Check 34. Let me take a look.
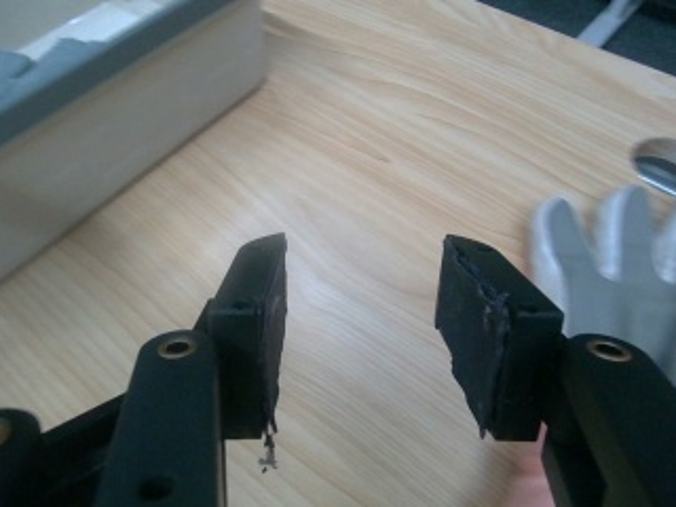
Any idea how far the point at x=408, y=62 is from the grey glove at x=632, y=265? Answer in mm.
207mm.
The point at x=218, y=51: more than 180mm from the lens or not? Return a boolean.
True
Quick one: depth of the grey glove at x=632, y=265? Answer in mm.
218mm.
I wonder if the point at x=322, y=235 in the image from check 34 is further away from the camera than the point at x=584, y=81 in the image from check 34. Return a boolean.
False
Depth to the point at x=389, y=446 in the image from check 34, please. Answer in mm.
201mm.
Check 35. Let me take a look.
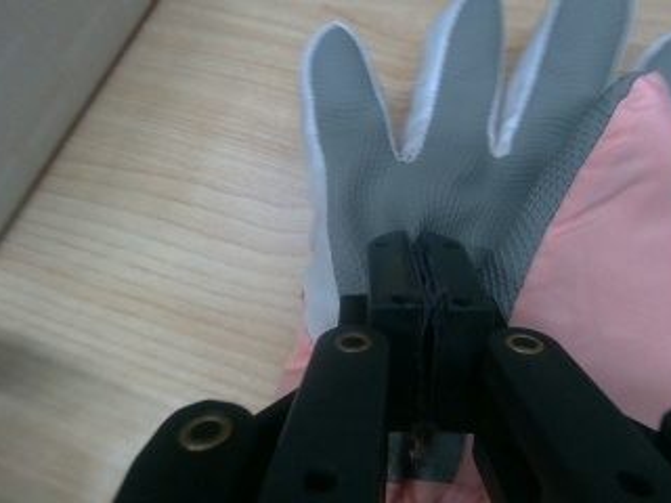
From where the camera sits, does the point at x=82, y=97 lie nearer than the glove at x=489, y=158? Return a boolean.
False
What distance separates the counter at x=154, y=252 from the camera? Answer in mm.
175mm.
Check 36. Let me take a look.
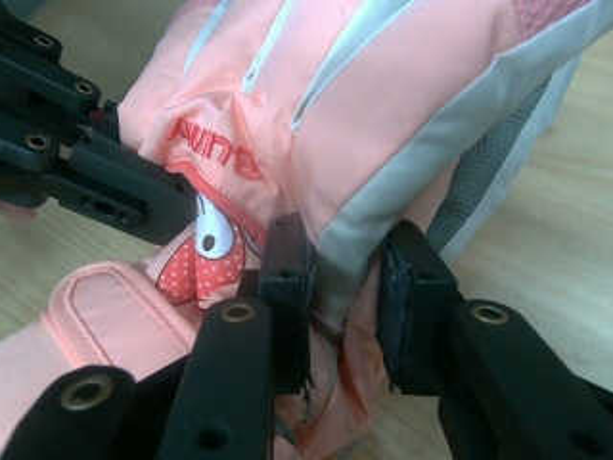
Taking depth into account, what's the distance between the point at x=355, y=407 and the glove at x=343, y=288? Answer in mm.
36mm.
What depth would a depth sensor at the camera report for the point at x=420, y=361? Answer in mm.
79mm.
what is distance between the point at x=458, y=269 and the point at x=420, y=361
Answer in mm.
108mm.
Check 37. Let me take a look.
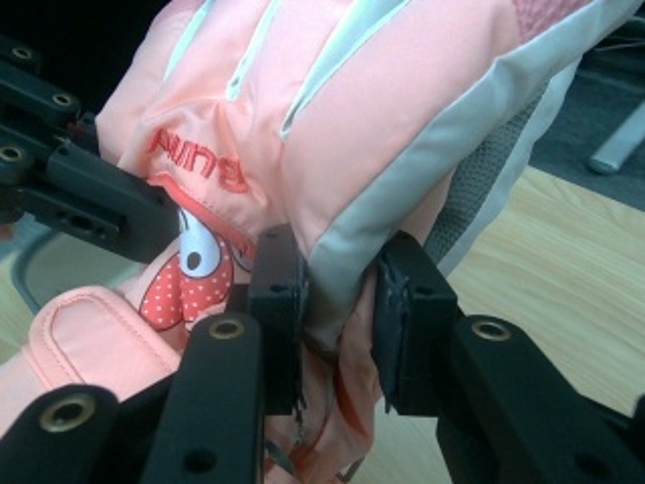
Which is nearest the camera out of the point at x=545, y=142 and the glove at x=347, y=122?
The glove at x=347, y=122.
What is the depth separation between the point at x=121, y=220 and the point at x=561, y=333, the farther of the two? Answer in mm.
233mm.
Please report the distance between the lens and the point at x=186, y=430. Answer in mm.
49mm.
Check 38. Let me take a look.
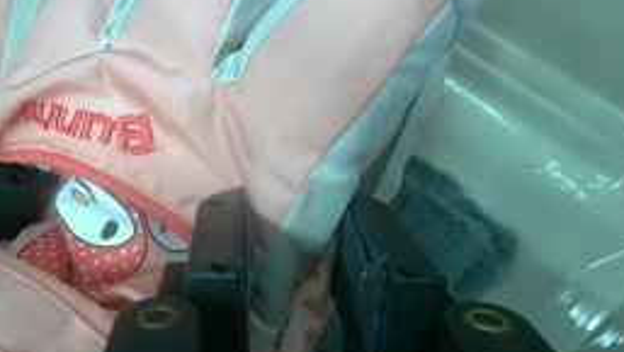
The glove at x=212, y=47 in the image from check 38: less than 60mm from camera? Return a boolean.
False
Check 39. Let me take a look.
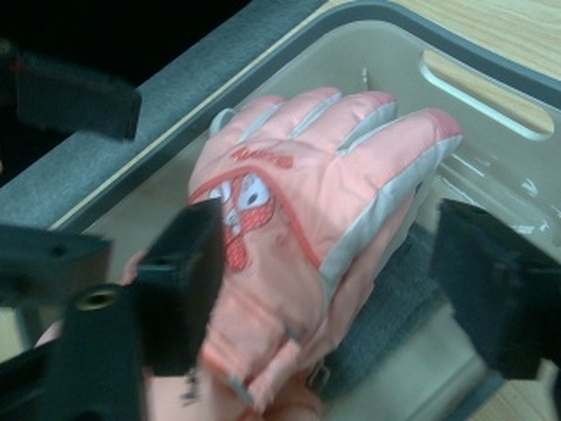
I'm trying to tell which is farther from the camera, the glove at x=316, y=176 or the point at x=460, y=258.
The glove at x=316, y=176.
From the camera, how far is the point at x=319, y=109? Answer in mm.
191mm.
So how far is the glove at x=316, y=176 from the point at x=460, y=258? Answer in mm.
79mm.
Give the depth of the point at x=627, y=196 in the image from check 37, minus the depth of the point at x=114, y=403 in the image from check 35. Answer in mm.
1057mm.
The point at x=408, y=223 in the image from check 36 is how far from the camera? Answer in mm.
99mm.
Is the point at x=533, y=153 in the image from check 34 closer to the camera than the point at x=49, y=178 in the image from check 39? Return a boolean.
True
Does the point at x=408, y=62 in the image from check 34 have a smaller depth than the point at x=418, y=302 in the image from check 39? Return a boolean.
False
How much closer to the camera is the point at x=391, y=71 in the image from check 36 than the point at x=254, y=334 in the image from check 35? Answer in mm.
78mm.
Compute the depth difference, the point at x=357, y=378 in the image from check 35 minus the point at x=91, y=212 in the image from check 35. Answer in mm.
-124mm.
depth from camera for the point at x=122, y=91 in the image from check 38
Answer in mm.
95mm.
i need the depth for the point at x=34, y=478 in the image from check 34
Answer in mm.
54mm.
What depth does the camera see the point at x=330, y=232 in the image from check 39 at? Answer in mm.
142mm.
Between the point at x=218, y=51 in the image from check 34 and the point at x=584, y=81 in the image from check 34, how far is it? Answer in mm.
252mm.
